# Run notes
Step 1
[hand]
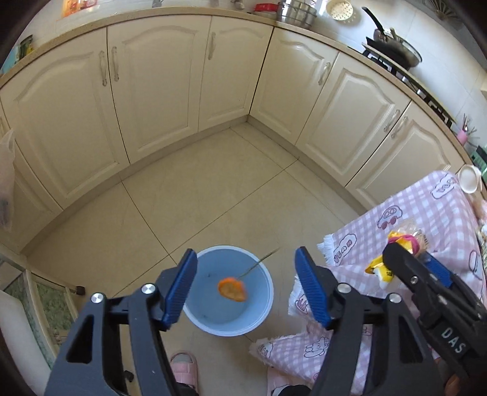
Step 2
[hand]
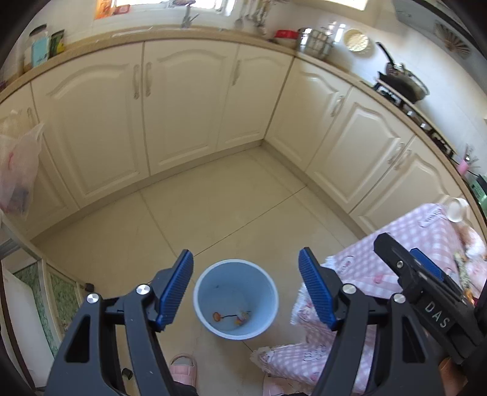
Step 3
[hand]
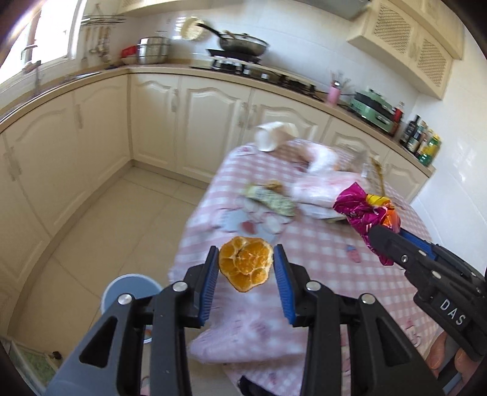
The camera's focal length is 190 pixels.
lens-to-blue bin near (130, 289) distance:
56.2cm.
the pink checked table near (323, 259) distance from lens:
21.0cm.
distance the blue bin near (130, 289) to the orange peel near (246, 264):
68.9cm.
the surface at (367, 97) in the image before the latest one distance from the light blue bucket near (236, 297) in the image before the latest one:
114.2cm.
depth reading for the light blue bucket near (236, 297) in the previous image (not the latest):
71.2cm.
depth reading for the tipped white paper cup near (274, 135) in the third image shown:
34.2cm.
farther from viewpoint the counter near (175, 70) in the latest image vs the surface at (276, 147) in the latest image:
The counter near (175, 70) in the latest image.
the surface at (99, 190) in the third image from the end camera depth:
74.5cm.
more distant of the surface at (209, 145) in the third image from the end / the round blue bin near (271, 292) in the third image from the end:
The surface at (209, 145) in the third image from the end.
